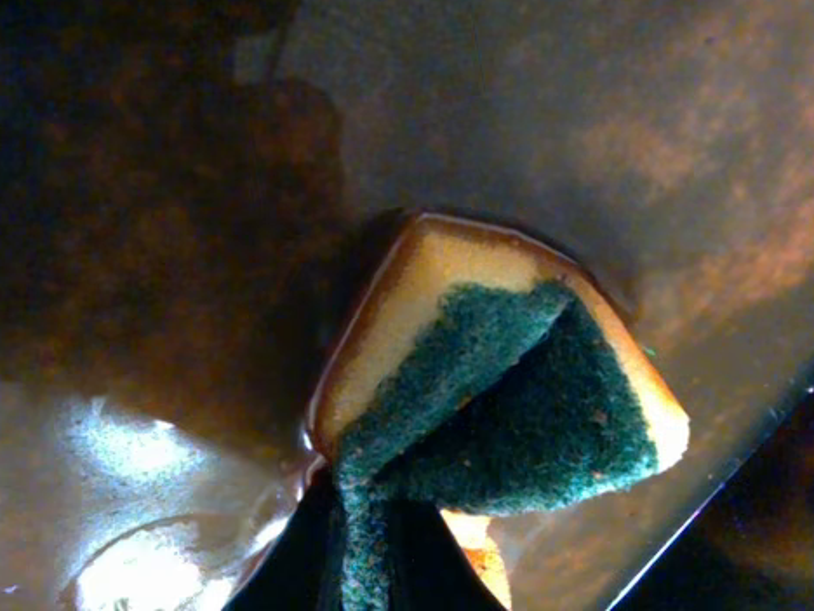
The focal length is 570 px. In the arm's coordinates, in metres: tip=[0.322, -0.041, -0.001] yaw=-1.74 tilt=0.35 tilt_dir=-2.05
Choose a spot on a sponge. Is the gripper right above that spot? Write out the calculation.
Sponge: at (496, 411)
Going straight down, the gripper lands at: (344, 463)
Error right in the picture ≈ 0.022 m
Error up in the picture ≈ 0.016 m
Picture right, in the arm's axes = (cos(yaw), sin(yaw)) = (cos(-1.74), sin(-1.74)) = (-0.168, -0.986)
Picture up, in the arm's axes = (-sin(yaw), cos(yaw)) = (0.986, -0.168)
Move = error right · picture right + error up · picture up = 0.022 · (-0.168, -0.986) + 0.016 · (0.986, -0.168) = (0.012, -0.024) m
Target = tip + move = (0.322, -0.041) + (0.012, -0.024) = (0.334, -0.065) m
Length of the move = √(0.012² + (-0.024)²) = 0.027 m
Lined up (within 0.02 m)? 0.027 ≥ 0.02, so no
